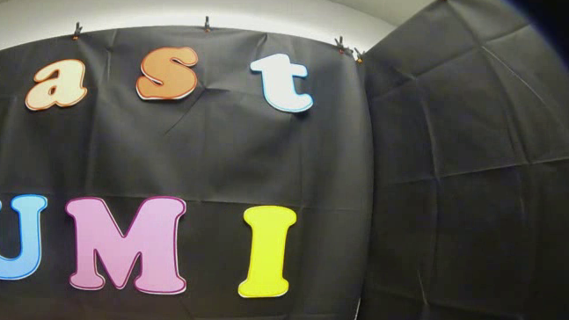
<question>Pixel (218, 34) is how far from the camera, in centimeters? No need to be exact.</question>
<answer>79 cm</answer>
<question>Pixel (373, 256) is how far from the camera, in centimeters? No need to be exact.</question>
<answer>73 cm</answer>
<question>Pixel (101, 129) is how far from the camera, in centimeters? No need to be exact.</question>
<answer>60 cm</answer>
